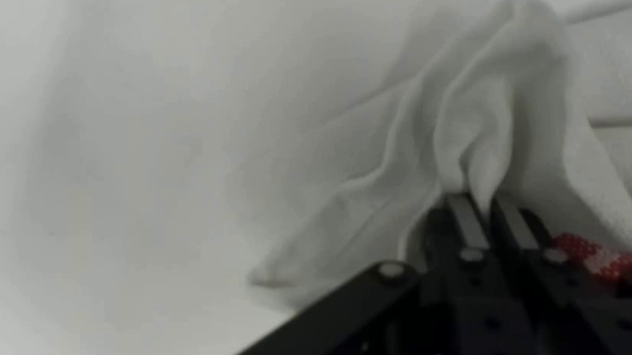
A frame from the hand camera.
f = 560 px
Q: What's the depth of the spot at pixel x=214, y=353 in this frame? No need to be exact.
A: I'd say 22 cm.
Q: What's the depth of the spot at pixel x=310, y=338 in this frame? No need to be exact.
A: I'd say 10 cm.
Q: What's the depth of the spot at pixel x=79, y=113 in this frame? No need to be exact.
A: I'd say 20 cm.
